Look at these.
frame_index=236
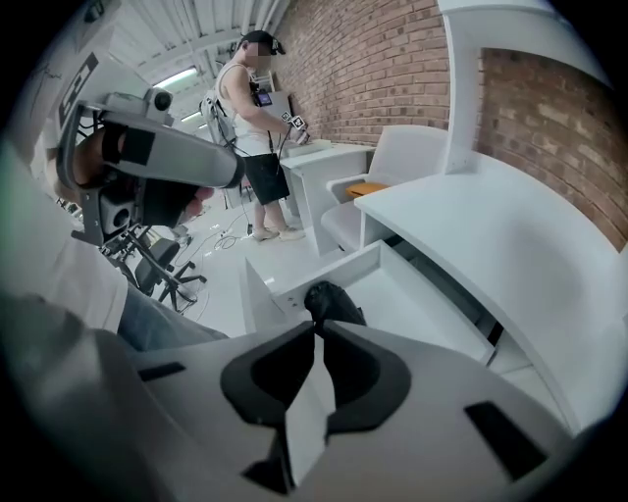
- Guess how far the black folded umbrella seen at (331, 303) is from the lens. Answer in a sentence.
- The estimated depth of the black folded umbrella seen at (331, 303) from the camera is 269 millimetres.
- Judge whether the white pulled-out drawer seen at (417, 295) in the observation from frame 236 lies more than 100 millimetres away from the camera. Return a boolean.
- true
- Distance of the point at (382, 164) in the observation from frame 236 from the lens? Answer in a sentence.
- The range from the camera to the point at (382, 164) in the observation from frame 236 is 754 millimetres.
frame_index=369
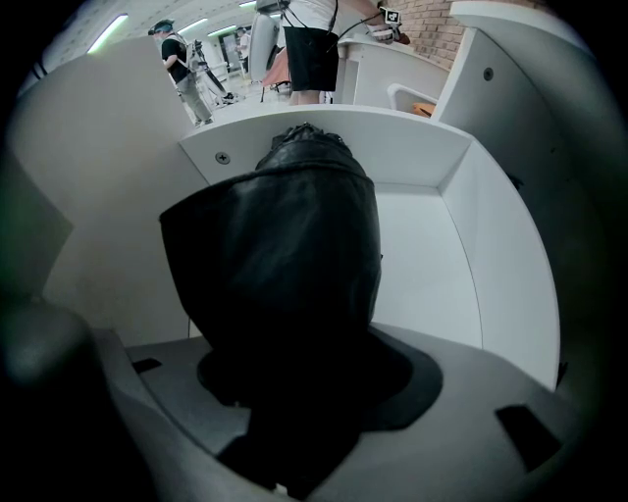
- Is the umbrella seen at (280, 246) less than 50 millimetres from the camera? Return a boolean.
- false
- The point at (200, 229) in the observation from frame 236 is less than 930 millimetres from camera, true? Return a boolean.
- false
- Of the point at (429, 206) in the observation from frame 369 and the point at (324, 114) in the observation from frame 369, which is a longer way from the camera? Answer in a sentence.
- Comparing how far the point at (429, 206) in the observation from frame 369 and the point at (324, 114) in the observation from frame 369 are from the camera, the farther is the point at (429, 206) in the observation from frame 369.
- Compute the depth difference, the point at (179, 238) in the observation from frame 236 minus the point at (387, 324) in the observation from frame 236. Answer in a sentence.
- Measured from the camera, the point at (179, 238) in the observation from frame 236 sits behind the point at (387, 324) in the observation from frame 236 by 1568 millimetres.
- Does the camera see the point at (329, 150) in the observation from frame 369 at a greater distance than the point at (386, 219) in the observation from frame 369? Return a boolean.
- false
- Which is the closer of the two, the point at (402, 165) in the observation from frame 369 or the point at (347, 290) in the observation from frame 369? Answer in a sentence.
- Looking at the point at (402, 165) in the observation from frame 369 and the point at (347, 290) in the observation from frame 369, what sits nearer the lens is the point at (347, 290) in the observation from frame 369.
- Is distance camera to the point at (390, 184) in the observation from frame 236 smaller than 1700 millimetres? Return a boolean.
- true
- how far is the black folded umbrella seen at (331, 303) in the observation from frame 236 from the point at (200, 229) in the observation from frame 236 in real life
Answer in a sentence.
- Measured point to point, the point at (200, 229) in the observation from frame 236 and the black folded umbrella seen at (331, 303) in the observation from frame 236 are 2773 millimetres apart.
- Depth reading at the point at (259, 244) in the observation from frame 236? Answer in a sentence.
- Along the camera's viewing axis, the point at (259, 244) in the observation from frame 236 is 1522 millimetres out.
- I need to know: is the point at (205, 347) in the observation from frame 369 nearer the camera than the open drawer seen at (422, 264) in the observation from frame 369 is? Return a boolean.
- true
